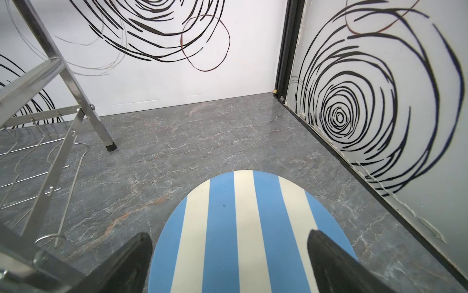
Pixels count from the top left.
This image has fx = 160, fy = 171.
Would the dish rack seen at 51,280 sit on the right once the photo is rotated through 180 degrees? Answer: yes
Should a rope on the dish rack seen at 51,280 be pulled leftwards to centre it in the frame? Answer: no
